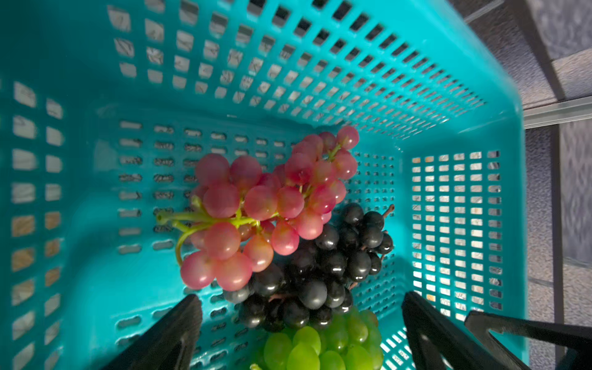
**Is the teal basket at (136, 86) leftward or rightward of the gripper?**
I'd say left.

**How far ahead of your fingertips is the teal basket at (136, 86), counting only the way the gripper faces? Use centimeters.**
6 cm from the fingertips.

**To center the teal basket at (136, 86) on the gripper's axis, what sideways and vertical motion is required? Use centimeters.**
Shift 9 cm left and 8 cm up.

